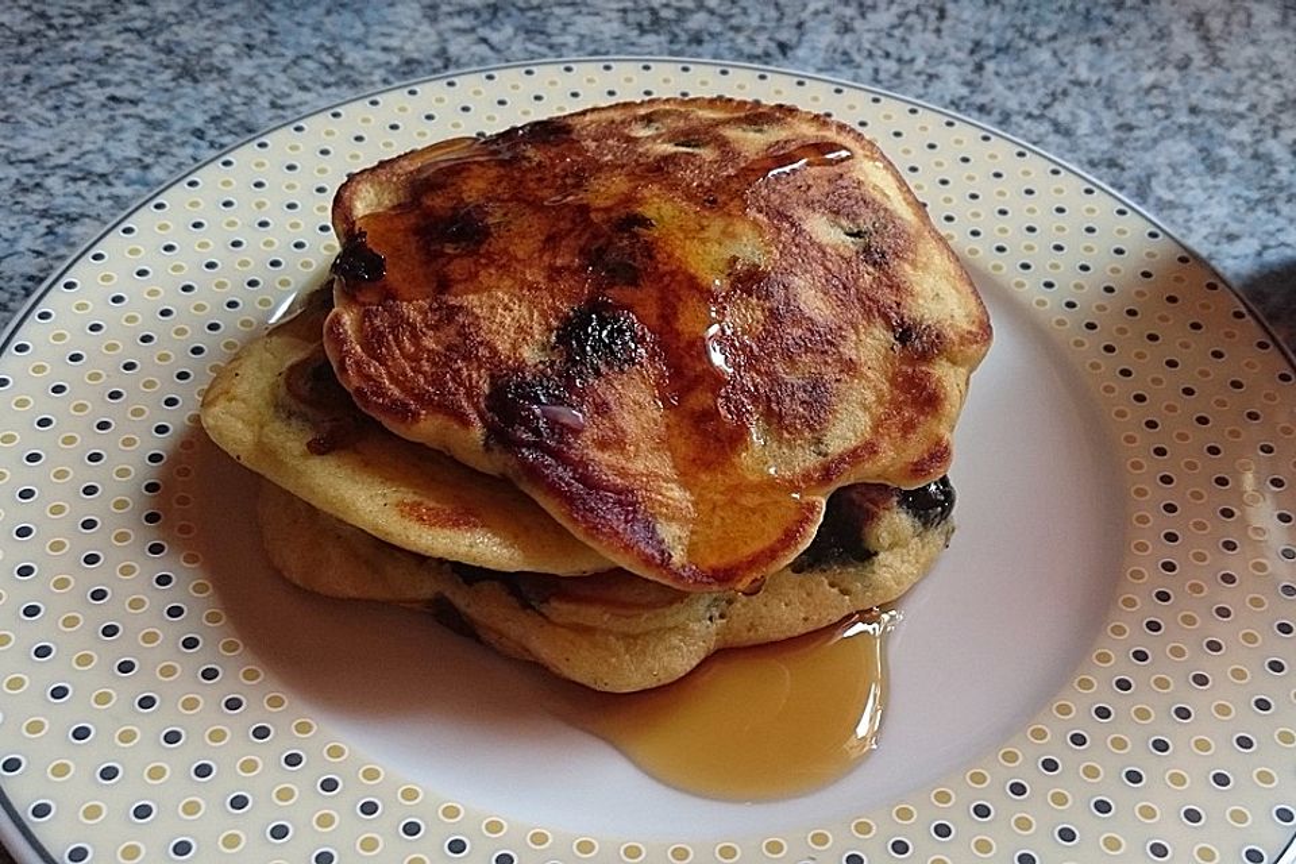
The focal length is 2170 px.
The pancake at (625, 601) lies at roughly 33.5 centimeters from the camera.
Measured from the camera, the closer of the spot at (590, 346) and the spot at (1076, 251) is the spot at (590, 346).
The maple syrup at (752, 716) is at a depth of 34.0 centimeters.
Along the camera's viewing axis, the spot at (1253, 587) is 35.3 centimeters out.
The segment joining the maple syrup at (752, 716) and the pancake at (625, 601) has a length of 2.8 centimeters.
